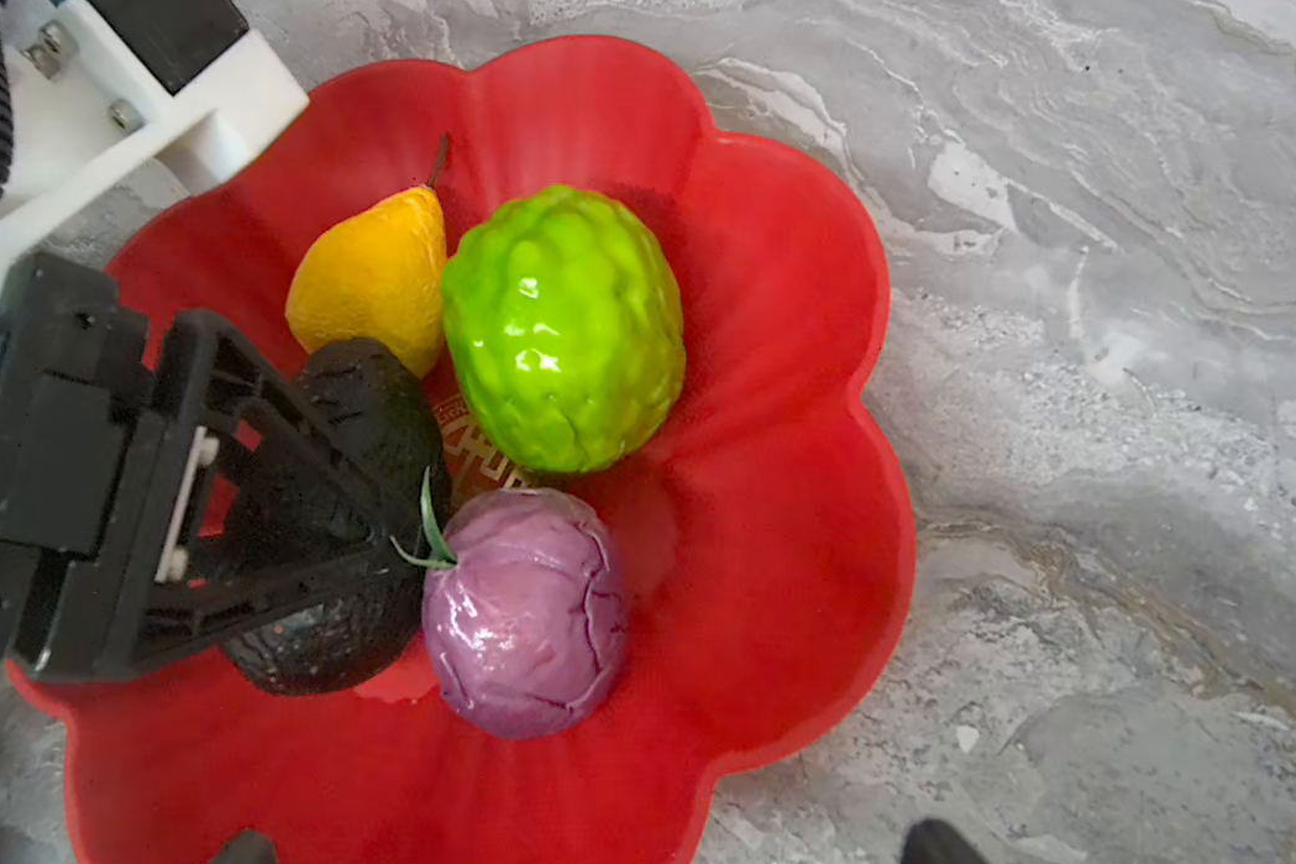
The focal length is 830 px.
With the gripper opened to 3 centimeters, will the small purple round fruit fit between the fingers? No.
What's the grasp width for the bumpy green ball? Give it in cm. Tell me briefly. Around 6.1 centimeters across.
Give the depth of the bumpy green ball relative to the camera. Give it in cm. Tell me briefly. Somewhere near 20.3 centimeters.
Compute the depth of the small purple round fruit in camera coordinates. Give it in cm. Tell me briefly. Estimated at 19.1 centimeters.
